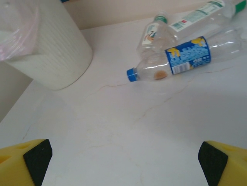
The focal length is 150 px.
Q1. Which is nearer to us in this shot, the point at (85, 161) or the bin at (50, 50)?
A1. The closer one is the point at (85, 161).

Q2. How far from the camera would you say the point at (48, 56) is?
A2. 40.5 cm or so.

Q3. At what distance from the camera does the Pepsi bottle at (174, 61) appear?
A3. Close to 30.1 cm.

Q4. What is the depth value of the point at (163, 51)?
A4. Approximately 31.8 cm.

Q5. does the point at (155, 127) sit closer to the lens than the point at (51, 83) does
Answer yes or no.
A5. Yes

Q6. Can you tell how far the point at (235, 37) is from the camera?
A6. 28.2 cm.

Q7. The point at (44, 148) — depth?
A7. Roughly 8.8 cm from the viewpoint.

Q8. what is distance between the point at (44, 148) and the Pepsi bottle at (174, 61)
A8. approx 27.6 cm

